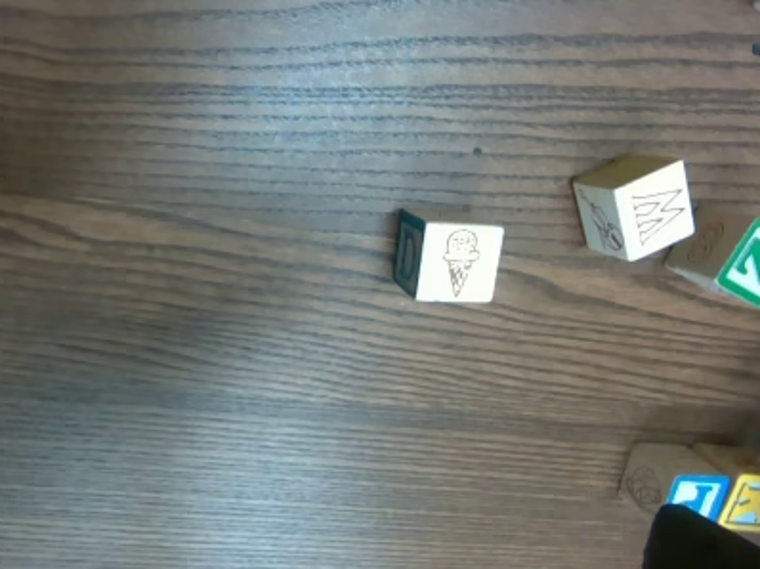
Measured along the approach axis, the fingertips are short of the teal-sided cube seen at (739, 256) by 16.1 cm.
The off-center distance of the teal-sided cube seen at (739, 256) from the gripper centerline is 17.2 cm right.
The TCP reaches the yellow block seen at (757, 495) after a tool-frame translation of 20.9 cm right, 12.8 cm down and 15.1 cm forward.
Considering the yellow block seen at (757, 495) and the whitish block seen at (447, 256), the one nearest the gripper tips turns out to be the whitish block.
